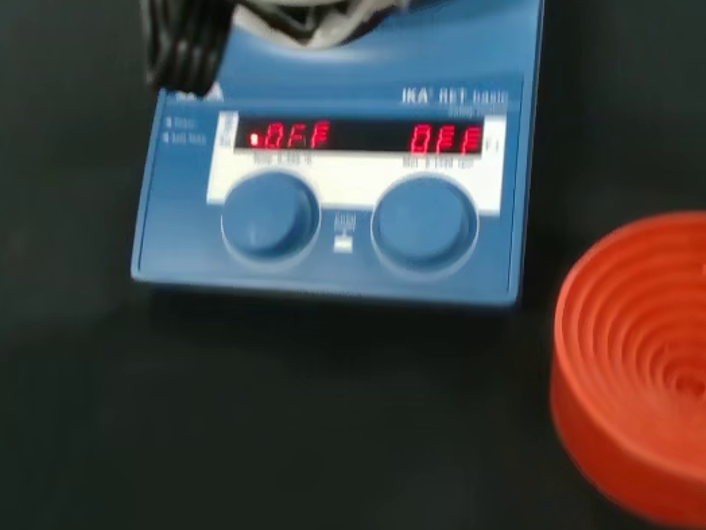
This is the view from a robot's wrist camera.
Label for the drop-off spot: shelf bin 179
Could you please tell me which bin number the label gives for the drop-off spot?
The label gives bin number 179.
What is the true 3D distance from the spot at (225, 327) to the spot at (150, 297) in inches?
1.6 inches
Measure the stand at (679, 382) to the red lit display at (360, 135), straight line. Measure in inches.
5.9 inches
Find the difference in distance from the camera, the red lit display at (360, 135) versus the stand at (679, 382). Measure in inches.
1.9 inches
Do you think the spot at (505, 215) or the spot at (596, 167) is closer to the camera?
the spot at (505, 215)
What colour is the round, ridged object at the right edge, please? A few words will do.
Bright orange-red
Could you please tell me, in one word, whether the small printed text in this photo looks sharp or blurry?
Blurry
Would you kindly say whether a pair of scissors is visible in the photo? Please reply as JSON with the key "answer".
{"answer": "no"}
